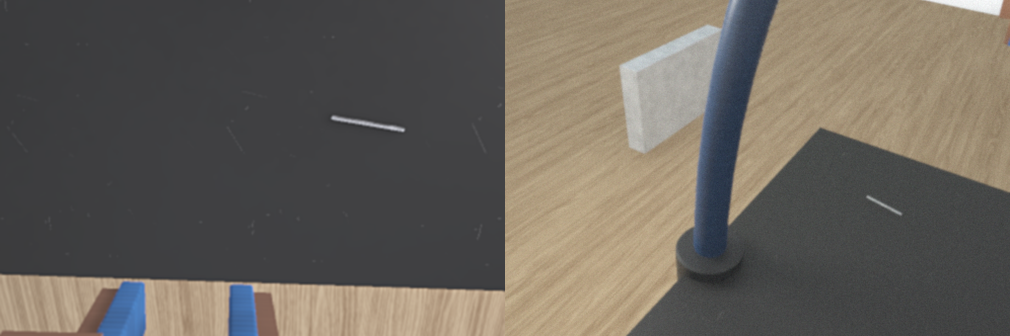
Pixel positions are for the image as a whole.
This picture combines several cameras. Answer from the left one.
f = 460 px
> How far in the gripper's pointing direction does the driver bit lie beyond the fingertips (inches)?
approximately 11.0 inches
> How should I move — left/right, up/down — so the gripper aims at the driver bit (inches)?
4.9 inches to the right / 0.6 inches up
